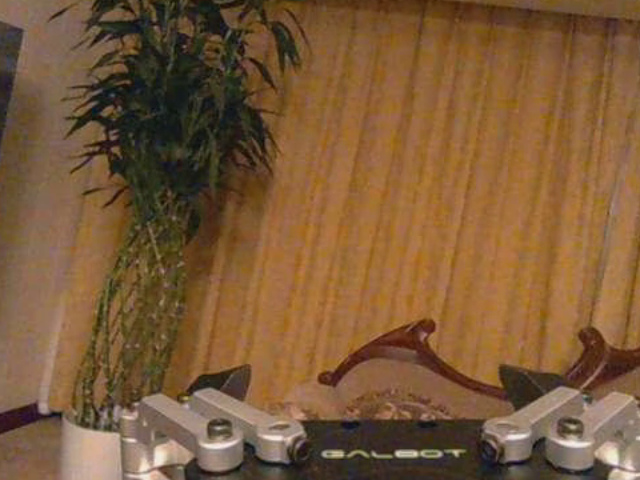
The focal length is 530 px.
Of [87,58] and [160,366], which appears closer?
[160,366]

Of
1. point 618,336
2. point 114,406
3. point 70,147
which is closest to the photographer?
point 114,406

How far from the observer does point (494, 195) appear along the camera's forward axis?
233.6cm

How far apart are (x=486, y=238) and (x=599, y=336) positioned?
0.736 m

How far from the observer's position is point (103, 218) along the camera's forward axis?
2676 mm

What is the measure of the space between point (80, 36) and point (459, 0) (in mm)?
1773

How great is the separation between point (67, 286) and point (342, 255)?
1.393 meters

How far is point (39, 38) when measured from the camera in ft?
7.587

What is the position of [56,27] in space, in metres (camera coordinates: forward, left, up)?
(2.322, 1.124, 0.910)

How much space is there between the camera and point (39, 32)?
230.9 centimetres

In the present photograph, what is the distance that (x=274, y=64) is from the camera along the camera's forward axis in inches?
101.95

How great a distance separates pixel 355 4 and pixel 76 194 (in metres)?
1.652

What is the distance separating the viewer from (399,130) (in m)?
2.447

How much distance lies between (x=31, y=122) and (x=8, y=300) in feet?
2.604

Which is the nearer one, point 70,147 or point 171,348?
point 171,348

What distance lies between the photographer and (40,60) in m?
2.341

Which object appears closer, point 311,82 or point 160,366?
point 160,366

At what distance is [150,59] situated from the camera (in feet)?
5.949

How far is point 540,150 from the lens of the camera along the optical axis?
91.03 inches

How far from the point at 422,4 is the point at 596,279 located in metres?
1.503

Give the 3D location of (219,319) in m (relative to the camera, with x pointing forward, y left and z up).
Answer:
(2.543, 0.480, -0.383)

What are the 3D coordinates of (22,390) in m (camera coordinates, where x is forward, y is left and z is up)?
(2.540, 1.412, -0.715)

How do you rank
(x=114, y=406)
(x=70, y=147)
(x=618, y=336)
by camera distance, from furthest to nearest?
(x=70, y=147) → (x=618, y=336) → (x=114, y=406)
